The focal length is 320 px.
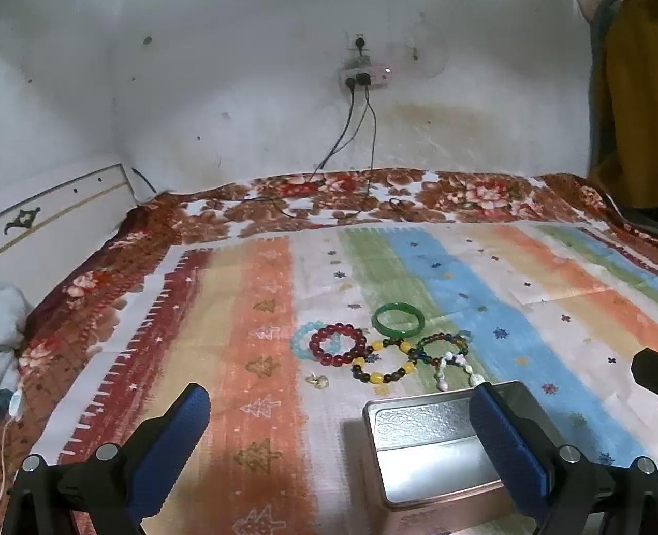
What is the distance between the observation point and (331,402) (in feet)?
1.001

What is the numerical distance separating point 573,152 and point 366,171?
3.515 feet

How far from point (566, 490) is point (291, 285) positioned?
51.8 cm

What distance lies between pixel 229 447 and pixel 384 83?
1202 mm

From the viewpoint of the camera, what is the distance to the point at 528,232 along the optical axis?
2.604 ft

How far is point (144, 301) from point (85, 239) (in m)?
0.496

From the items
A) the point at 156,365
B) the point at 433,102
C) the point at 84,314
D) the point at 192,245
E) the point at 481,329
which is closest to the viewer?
the point at 156,365

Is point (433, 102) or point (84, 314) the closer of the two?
point (84, 314)

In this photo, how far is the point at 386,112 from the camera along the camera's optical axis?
1090mm

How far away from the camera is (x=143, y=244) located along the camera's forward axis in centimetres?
76.9

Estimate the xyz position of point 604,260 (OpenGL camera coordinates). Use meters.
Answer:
(0.733, 0.041, -0.613)

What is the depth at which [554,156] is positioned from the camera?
1.153 metres

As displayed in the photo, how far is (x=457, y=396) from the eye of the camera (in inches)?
8.93

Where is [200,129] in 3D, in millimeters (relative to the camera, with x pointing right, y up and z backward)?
(-491, 540, -1074)

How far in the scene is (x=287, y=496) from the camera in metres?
0.203

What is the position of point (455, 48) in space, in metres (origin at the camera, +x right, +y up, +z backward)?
(0.485, 0.887, -0.976)

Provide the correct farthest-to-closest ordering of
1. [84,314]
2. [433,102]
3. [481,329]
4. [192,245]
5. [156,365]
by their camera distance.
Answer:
[433,102] → [192,245] → [84,314] → [481,329] → [156,365]

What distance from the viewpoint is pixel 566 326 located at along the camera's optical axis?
0.389 meters

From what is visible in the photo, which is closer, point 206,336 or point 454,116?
point 206,336

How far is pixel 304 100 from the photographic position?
1062 mm

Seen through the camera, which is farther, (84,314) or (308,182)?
(308,182)

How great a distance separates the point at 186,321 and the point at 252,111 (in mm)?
905

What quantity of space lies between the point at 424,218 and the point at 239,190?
64.7cm
